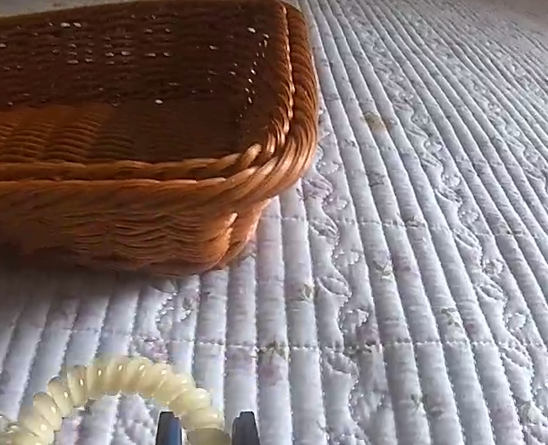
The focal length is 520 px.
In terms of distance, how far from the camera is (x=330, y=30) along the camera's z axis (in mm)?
449

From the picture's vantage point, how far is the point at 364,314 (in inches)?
7.28

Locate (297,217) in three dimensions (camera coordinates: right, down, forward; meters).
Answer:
(0.010, -0.002, 0.225)

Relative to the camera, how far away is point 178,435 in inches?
3.99

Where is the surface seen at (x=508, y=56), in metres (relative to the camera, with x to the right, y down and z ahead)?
(0.225, -0.164, 0.450)

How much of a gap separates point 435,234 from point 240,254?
3.39 inches

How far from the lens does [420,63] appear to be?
39.7cm

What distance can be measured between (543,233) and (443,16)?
39.8 centimetres

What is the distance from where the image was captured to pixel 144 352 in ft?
0.543

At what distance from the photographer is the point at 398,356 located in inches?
6.70

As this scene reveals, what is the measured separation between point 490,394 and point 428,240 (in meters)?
0.078

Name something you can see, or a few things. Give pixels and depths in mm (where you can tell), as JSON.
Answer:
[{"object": "wicker basket", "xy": [58, 228]}, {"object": "quilted bed", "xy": [506, 281], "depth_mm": 204}, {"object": "cream coil tie", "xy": [124, 382]}]

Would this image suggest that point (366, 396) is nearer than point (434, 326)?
Yes

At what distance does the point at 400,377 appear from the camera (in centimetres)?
16.4

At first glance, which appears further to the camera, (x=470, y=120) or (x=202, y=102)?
(x=470, y=120)

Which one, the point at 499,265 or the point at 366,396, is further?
the point at 499,265

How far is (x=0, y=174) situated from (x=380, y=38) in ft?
1.253

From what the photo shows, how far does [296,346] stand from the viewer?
6.76 inches
